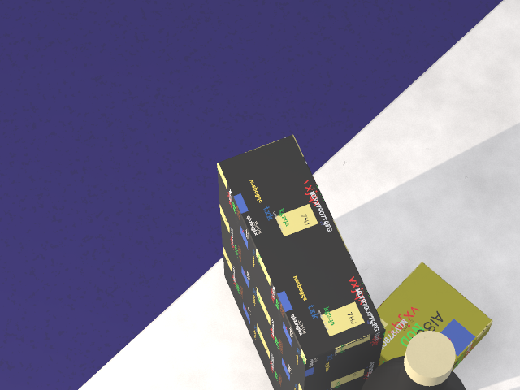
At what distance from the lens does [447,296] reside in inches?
49.32

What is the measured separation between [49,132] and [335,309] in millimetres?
1108

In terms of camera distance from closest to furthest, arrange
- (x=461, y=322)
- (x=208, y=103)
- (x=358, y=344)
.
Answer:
1. (x=358, y=344)
2. (x=461, y=322)
3. (x=208, y=103)

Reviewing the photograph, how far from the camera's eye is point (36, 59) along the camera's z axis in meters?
2.137

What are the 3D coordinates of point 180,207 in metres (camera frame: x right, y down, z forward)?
(-0.104, 0.017, 2.044)

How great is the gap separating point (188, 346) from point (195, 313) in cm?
2.9

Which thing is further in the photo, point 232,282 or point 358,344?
point 232,282

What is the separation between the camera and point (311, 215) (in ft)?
3.527

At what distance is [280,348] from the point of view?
1.125 meters

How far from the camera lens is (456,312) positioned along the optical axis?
124.7 cm

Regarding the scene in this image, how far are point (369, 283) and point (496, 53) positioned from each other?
249 mm

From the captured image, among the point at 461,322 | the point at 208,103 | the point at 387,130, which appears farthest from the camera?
the point at 208,103

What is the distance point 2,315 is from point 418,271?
85.9cm

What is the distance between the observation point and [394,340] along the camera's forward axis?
1238 millimetres

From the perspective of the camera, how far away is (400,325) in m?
1.243

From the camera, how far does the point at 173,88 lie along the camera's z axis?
6.948 ft

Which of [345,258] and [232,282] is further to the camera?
[232,282]

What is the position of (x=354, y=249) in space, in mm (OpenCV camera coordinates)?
(79, 46, 1301)

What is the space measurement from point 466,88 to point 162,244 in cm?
74.4

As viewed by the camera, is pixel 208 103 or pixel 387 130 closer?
pixel 387 130

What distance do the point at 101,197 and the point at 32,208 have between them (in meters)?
0.091

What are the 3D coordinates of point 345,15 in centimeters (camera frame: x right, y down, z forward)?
(11.9, -25.0, 216.5)

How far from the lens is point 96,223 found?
203.6 cm
